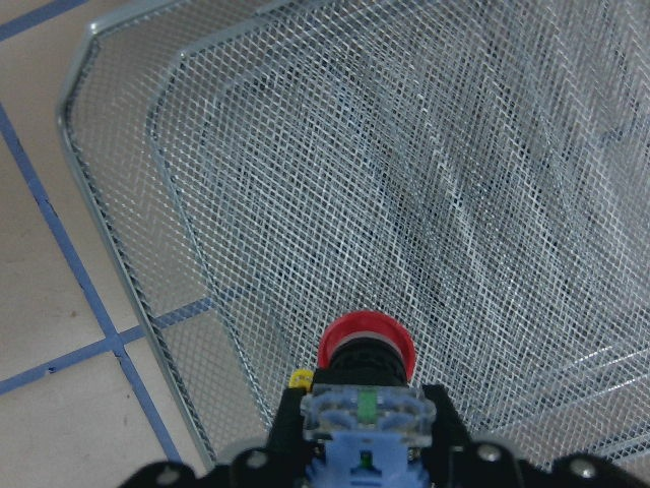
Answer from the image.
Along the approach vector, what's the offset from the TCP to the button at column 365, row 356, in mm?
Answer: 12 mm
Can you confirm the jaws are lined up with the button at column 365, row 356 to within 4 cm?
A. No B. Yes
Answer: B
